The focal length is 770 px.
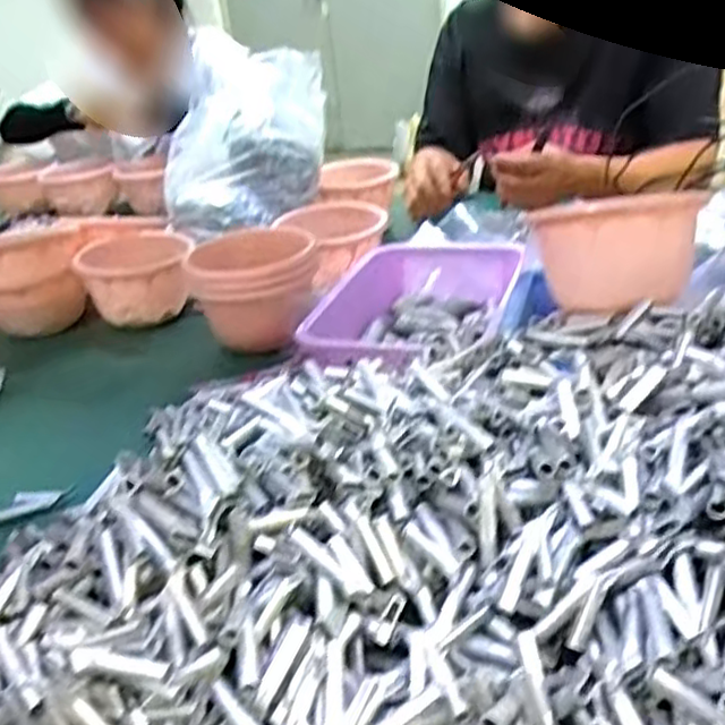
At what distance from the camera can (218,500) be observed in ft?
1.43

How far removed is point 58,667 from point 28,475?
1.213ft

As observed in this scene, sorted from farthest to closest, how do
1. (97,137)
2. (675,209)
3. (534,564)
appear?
1. (97,137)
2. (675,209)
3. (534,564)

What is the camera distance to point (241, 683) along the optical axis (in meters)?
0.38

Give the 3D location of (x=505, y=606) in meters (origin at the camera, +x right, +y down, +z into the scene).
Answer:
(0.078, 0.133, 0.422)

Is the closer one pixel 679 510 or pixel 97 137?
pixel 679 510

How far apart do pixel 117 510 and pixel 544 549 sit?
0.801 feet

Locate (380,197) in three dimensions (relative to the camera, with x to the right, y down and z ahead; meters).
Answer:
(0.026, -0.247, 1.158)

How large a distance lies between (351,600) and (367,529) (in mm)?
41

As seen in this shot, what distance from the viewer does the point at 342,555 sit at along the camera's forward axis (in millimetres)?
451

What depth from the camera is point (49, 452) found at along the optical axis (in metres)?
0.73

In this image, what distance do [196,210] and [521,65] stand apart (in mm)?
595

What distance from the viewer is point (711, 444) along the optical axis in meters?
0.43

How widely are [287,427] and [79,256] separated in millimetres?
555

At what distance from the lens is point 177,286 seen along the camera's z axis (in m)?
0.94

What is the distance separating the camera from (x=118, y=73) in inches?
60.12

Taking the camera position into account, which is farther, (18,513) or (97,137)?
(97,137)

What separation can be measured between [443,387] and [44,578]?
11.14 inches

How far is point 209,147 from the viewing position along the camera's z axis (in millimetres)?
1078

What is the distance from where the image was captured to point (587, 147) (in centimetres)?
123.3

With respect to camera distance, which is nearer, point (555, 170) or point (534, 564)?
point (534, 564)

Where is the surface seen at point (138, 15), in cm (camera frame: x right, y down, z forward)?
(-43.0, -66.8, 148.6)

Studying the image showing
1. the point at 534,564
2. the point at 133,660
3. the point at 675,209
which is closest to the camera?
the point at 133,660
